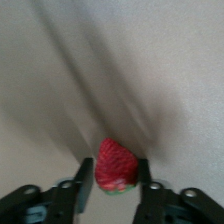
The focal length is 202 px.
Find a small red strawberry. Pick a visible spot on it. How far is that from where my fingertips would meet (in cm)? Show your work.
Where the fingertips would meet: at (114, 177), depth ≈ 16.4 cm
Small red strawberry: at (114, 159), depth ≈ 13.6 cm
Forward = object depth - fingertip depth = 13.6 - 16.4 = -2.8 cm
Right of the fingertips ≈ 0.2 cm
Down from the fingertips ≈ -2.3 cm
Straight-line distance = √(forward² + right² + down²) = √((-2.8)² + 0.2² + (-2.3)²) = 3.6 cm
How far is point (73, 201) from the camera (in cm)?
9.7
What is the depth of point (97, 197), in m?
0.17
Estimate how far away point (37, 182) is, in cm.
17.1
